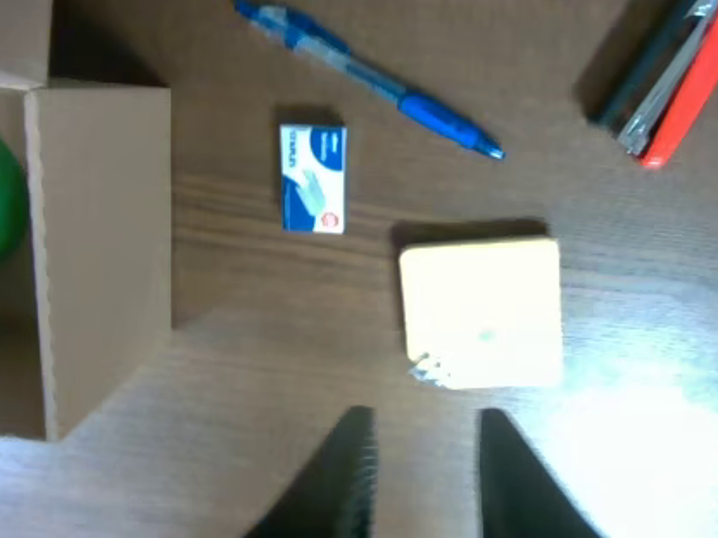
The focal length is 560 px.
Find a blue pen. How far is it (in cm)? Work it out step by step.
Location: (282, 21)
Edges: (248, 0), (493, 158)
Apparent size = √((493 - 248)² + (158 - 0)²) = 292 px
True size ≈ 14.0 cm
Distance = focal length · true size / apparent size = 560 · 14.0 / 292 = 26.8 cm
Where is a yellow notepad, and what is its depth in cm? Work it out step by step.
Location: (480, 287)
Edges: (406, 316), (559, 310)
Apparent size = √((559 - 406)² + (316 - 310)²) = 153 px
True size ≈ 8.0 cm
Distance = focal length · true size / apparent size = 560 · 8.0 / 153 = 29.3 cm
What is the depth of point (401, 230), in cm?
29.4
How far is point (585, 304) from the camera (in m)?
0.304
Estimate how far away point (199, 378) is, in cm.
31.8
